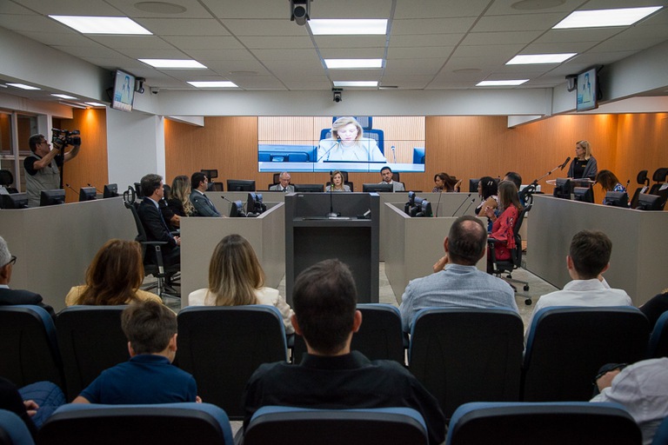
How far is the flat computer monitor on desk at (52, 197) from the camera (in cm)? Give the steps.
Edges: (40, 198), (65, 196)
Actual size: about 23.6 cm
Size in pixels = sqrt((65 - 40)^2 + (198 - 196)^2) = 25 px
Focal length: about 570 px
Depth = focal length * actual size / size in pixels = 570 * 23.6 / 25 = 538.1 cm
